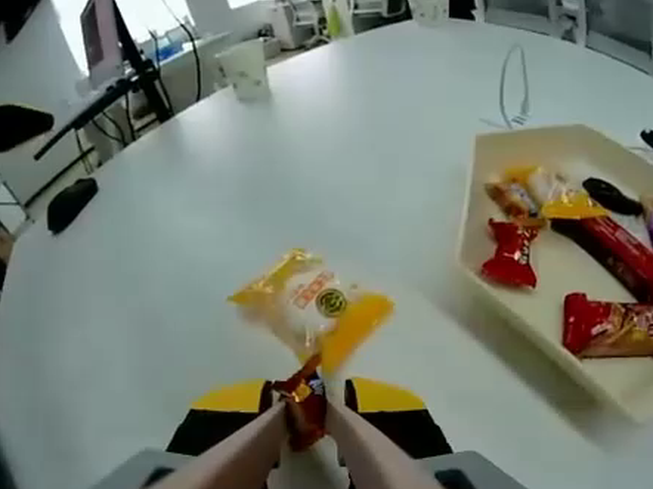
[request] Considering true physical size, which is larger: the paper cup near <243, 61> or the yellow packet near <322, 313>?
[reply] The paper cup
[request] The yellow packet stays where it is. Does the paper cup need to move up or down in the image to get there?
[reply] Down
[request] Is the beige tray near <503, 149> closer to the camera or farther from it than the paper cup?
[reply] Closer
